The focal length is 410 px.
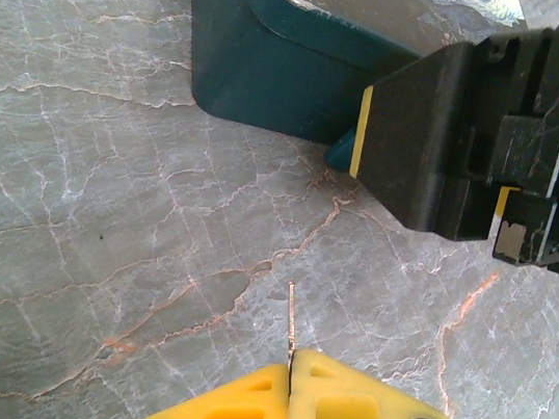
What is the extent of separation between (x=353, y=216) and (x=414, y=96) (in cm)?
9.2

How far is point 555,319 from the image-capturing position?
11.31 inches

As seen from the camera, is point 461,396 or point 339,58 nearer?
point 339,58

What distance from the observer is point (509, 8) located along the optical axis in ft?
0.735

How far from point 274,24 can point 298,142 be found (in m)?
0.081

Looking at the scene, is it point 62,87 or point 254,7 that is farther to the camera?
point 62,87

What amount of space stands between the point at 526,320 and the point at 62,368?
27.5 centimetres

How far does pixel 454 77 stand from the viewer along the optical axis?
0.124m

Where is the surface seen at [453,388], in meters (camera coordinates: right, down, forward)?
(0.093, 0.096, 0.213)

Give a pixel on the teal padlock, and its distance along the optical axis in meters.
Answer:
(339, 145), 0.208 meters

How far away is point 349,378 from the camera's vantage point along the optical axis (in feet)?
0.256

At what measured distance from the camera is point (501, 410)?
22.6 centimetres

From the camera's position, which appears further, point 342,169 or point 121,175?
point 342,169

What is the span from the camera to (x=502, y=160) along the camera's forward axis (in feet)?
0.353

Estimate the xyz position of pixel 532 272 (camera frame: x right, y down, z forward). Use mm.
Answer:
(185, 46, 292)

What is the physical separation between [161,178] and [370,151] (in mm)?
83

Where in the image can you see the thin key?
(290, 311)

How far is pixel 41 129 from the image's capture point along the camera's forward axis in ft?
0.489

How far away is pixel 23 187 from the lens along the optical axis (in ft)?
0.458
